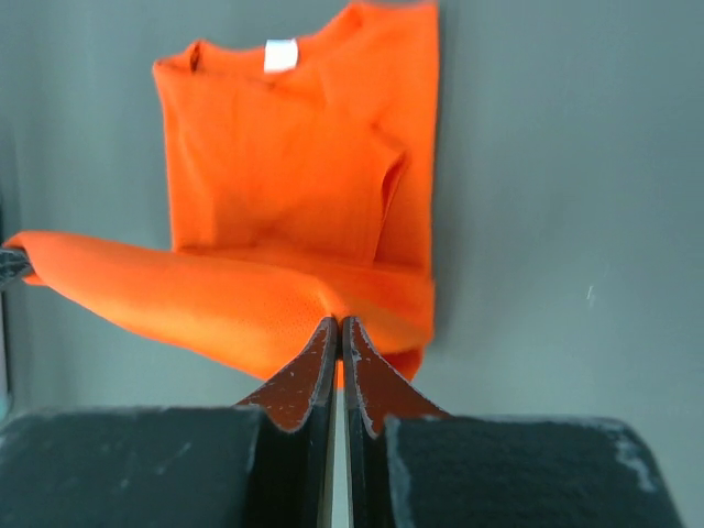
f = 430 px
[request] Compared with pixel <117, 315>, is pixel <504, 100> closer to the camera?
1) No
2) Yes
[reply] 1) No
[request] what depth is pixel <417, 220> at
1) 27.7 cm
2) 13.0 cm
[reply] 1) 27.7 cm
[request] What's the distance to pixel <169, 127> from the camera position?
1) 34.0 cm
2) 19.6 cm
[reply] 1) 34.0 cm
[request] Does pixel <300, 419> appear closer to the camera than pixel <682, 194> in this picture?
1) No
2) Yes
[reply] 2) Yes
[request] What's the camera's distance to pixel <293, 218>?
1) 17.1 cm
2) 54.8 cm
3) 9.5 cm
4) 30.6 cm
[reply] 4) 30.6 cm
[request] What distance separates pixel <117, 315> from pixel <300, 419>?
1) 29.9 cm
2) 16.9 cm
[reply] 2) 16.9 cm
